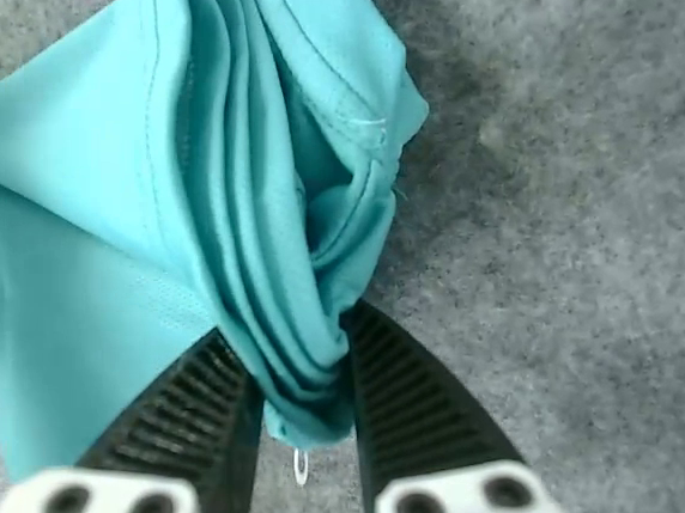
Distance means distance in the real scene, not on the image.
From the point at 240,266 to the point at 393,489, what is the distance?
0.055 m

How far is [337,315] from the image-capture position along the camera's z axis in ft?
0.400

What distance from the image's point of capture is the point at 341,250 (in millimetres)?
127

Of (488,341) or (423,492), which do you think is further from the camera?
(488,341)

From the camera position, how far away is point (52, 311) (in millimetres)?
164

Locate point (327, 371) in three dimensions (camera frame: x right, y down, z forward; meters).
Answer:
(-0.003, 0.025, 0.119)

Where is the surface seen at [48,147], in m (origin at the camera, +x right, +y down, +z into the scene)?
(-0.081, -0.030, 0.148)

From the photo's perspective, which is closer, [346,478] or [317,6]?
[317,6]

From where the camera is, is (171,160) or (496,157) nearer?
(171,160)

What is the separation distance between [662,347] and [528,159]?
0.060 m

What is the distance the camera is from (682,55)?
134 mm

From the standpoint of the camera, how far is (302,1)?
12.0cm

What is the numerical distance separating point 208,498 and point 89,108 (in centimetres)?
10.8

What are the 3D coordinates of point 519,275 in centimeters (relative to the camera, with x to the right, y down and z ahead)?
(4.9, 0.5, 15.2)

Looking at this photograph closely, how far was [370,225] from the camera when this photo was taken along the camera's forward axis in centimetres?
12.8

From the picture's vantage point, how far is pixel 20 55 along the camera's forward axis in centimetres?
18.5

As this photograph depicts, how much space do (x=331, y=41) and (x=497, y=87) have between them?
0.167 feet

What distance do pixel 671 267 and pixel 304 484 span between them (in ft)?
0.416

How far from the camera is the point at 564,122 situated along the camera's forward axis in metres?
0.143

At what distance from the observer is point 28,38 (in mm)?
183

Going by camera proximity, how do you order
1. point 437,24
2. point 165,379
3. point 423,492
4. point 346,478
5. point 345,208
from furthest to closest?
point 346,478
point 437,24
point 345,208
point 165,379
point 423,492

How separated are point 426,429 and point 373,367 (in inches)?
0.77

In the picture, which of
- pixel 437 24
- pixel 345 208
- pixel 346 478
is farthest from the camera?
pixel 346 478
